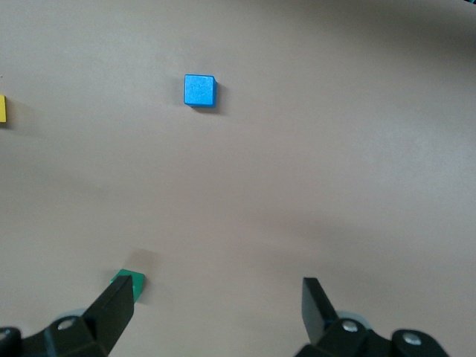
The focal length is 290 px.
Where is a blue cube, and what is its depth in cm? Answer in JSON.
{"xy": [198, 89], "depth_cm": 47.9}
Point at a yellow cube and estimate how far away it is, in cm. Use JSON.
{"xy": [1, 109], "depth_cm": 53.2}
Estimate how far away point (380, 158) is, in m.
0.542
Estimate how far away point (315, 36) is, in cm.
50.9
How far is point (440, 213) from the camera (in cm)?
55.6
